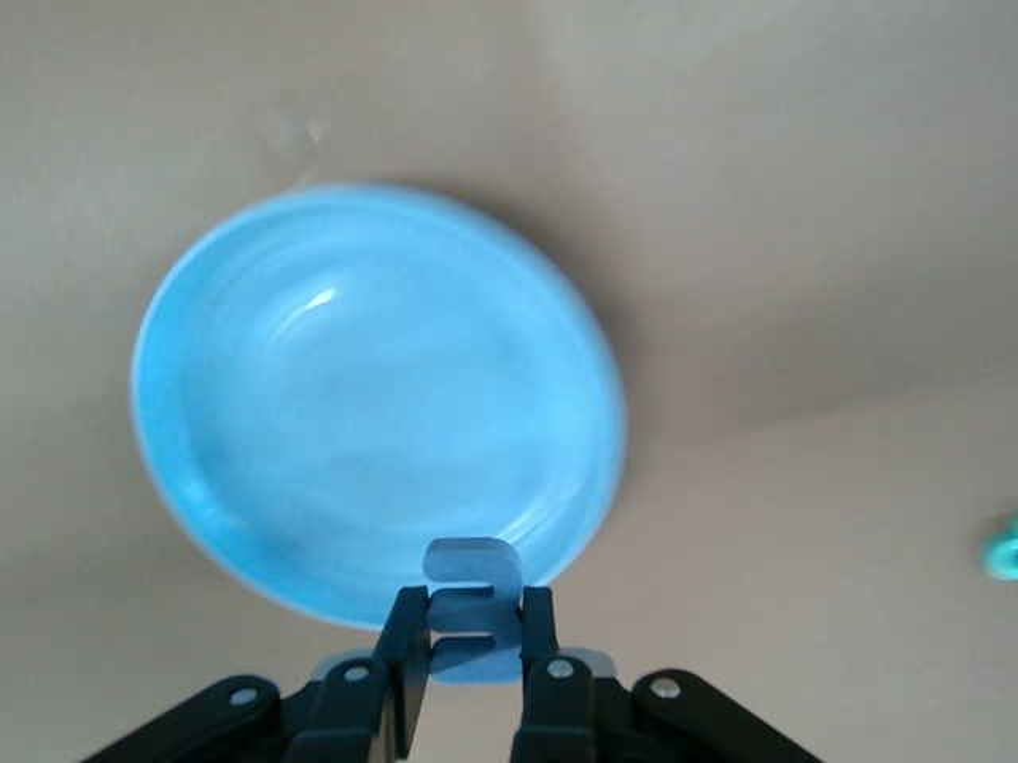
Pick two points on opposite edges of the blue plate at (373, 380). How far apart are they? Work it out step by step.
True size ≈ 19.5 cm
Edges: (145, 459), (605, 341)
Apparent size = √((605 − 145)² + (459 − 341)²) = 475 px
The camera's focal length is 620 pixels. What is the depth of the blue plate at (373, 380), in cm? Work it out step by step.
Depth = focal length × true size / apparent size = 620 × 19.5 / 475 = 25.5 cm
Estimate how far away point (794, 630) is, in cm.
30.6
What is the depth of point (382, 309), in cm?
24.6
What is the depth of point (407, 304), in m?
0.244
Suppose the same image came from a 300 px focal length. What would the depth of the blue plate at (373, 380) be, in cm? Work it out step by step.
Depth = focal length × true size / apparent size = 300 × 19.5 / 475 = 12.3 cm
